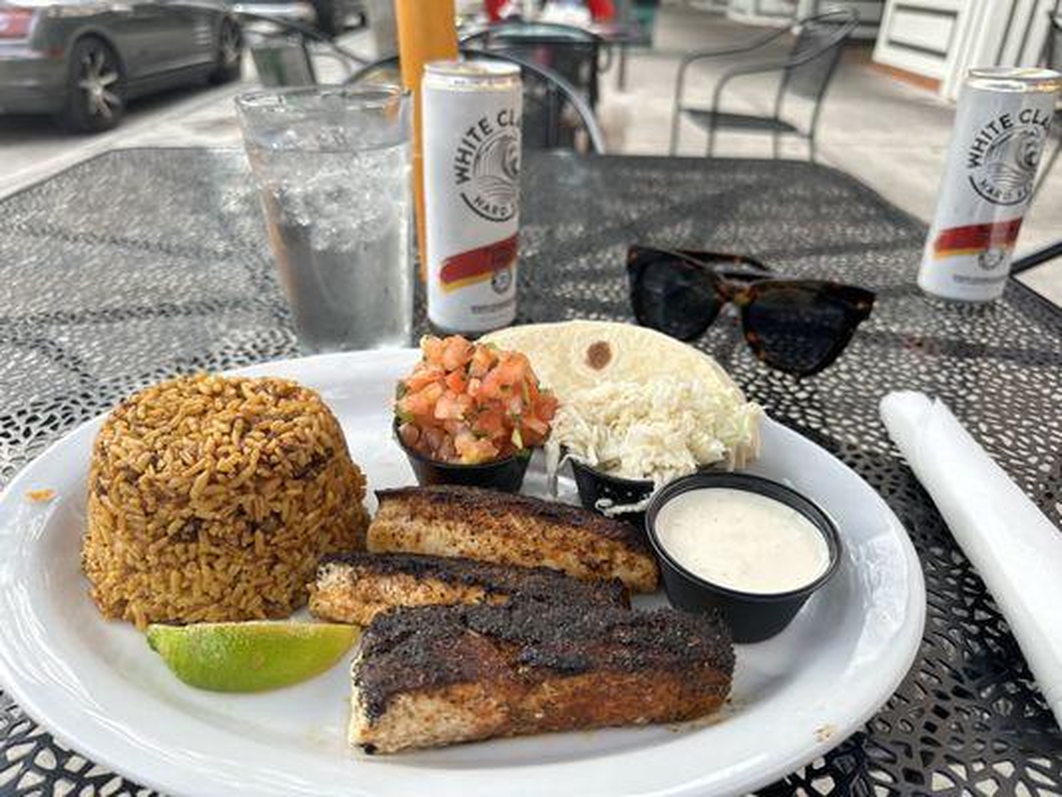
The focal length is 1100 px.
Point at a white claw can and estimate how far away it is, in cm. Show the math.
Pixel: (471, 192)
Endpoints: (471, 333), (473, 60)
Size in the image = sqrt((473 - 471)^2 + (333 - 60)^2) = 273 px
True size ≈ 14.6 cm
Distance = focal length * true size / size in the image = 1100 * 14.6 / 273 = 58.8 cm
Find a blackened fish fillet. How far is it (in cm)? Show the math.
Pixel: (532, 670)
Endpoints: (353, 682), (732, 658)
Size in the image = sqrt((732 - 353)^2 + (682 - 658)^2) = 380 px
True size ≈ 14.0 cm
Distance = focal length * true size / size in the image = 1100 * 14.0 / 380 = 40.5 cm
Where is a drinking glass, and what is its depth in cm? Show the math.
Pixel: (337, 208)
Endpoints: (313, 88), (363, 347)
Size in the image = sqrt((363 - 313)^2 + (347 - 88)^2) = 264 px
True size ≈ 14.1 cm
Distance = focal length * true size / size in the image = 1100 * 14.1 / 264 = 58.8 cm
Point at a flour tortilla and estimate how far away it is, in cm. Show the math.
Pixel: (614, 359)
Endpoints: (483, 337), (742, 393)
Size in the image = sqrt((742 - 483)^2 + (393 - 337)^2) = 265 px
True size ≈ 14.1 cm
Distance = focal length * true size / size in the image = 1100 * 14.1 / 265 = 58.5 cm
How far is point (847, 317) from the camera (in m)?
0.610
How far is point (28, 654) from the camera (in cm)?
41.2
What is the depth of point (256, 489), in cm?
46.2
